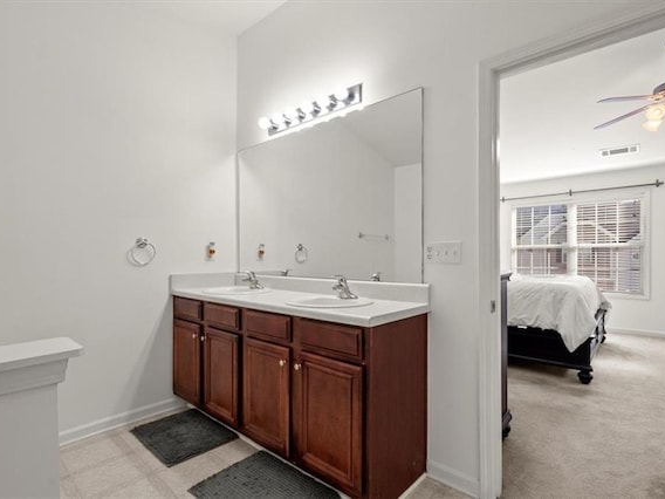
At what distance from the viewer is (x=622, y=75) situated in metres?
2.87

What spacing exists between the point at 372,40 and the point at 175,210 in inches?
68.2

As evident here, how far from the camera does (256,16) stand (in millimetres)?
2861

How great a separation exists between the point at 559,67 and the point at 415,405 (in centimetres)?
260

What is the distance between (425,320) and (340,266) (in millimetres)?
708

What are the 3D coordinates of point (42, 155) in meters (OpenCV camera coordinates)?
(-1.66, -0.54, 2.24)

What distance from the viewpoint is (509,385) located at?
322cm

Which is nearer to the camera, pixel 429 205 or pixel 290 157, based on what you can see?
pixel 429 205

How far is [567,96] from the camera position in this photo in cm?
324

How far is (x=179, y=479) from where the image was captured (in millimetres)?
1891

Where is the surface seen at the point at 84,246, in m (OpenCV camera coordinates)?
(-1.51, -0.02, 2.38)

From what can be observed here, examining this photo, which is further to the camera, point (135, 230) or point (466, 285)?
point (135, 230)

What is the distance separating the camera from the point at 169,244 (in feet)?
8.98

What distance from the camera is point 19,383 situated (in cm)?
76

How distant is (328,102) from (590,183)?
5232mm

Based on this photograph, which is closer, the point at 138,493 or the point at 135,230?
the point at 138,493

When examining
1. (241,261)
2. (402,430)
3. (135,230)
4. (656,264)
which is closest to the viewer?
(402,430)

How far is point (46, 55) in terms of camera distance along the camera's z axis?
7.41ft

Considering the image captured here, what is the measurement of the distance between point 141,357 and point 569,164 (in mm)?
5763

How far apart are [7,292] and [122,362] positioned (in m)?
0.77

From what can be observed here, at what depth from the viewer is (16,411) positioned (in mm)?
760

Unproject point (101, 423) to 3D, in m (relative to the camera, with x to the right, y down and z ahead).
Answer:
(-1.45, 1.09, 2.43)

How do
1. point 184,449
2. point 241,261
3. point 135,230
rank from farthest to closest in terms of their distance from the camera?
point 241,261 → point 135,230 → point 184,449
